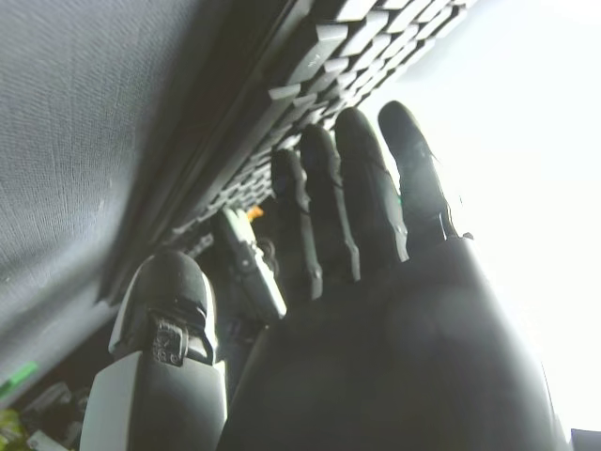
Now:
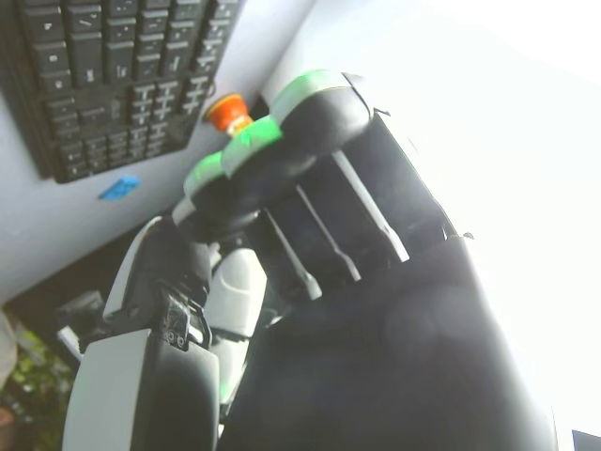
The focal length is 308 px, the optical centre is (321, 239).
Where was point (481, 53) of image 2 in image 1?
[449, 155]
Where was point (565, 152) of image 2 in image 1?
[519, 222]
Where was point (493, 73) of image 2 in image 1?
[459, 169]
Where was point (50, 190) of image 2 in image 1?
[98, 310]
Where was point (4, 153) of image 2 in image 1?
[83, 303]
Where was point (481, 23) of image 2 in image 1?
[447, 136]
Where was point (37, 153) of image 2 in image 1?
[103, 292]
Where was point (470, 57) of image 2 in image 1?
[441, 158]
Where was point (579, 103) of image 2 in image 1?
[526, 190]
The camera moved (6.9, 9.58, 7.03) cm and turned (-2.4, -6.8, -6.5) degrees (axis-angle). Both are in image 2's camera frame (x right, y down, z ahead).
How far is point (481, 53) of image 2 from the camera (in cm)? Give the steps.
Match in image 1: (449, 155)
Lens distortion: small
With the camera's turn undone = (449, 155) rotated by (2.4, 6.8, 6.5) degrees = (507, 154)
Shift in y = 154 - 53 = 101 px
Pixels from centre = 154 - 239 = -85 px
Depth = (focal length * move down - pixels from centre * move ahead) / shift = (308 * 9.58 - (-85) * 7.03) / 101 = (2950.64 - (-597.55)) / 101 = 3548.19 / 101 = 35.1 cm
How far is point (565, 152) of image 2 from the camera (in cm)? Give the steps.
Match in image 1: (519, 222)
Lens distortion: small
With the camera's turn undone = (519, 222) rotated by (2.4, 6.8, 6.5) degrees = (577, 234)
Shift in y = 234 - 152 = 82 px
Pixels from centre = 234 - 239 = -5 px
Depth = (focal length * move down - pixels from centre * move ahead) / shift = (308 * 9.58 - (-5) * 7.03) / 82 = (2950.64 - (-35.15)) / 82 = 2985.79 / 82 = 36.4 cm
